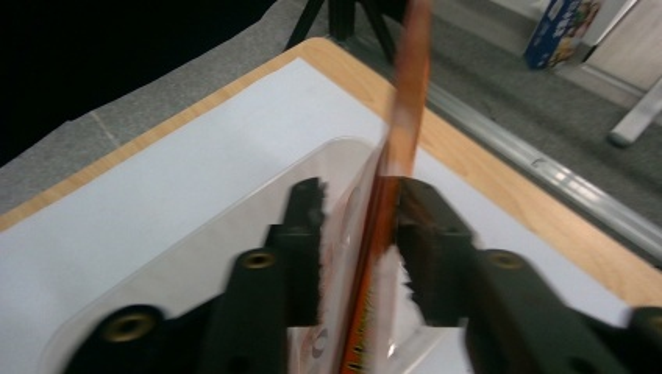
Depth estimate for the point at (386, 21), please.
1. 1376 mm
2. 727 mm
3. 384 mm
1.

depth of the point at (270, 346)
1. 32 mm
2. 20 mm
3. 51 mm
3.

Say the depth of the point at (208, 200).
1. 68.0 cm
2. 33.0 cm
2.

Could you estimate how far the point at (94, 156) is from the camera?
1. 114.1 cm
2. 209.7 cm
1.

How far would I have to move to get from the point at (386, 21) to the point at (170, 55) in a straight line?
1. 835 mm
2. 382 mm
1.

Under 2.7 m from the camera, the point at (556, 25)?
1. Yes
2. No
1.

